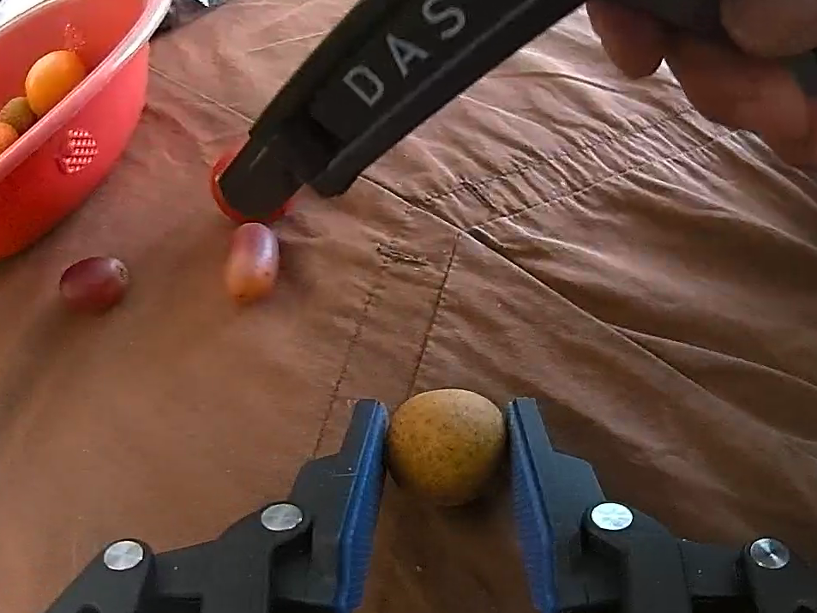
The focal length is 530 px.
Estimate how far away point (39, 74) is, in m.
0.204
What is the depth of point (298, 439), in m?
0.129
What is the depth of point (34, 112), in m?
0.216
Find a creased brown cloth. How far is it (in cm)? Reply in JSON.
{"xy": [632, 264], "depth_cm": 15.5}
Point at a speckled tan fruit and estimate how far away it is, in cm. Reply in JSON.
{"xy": [447, 447], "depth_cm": 10.6}
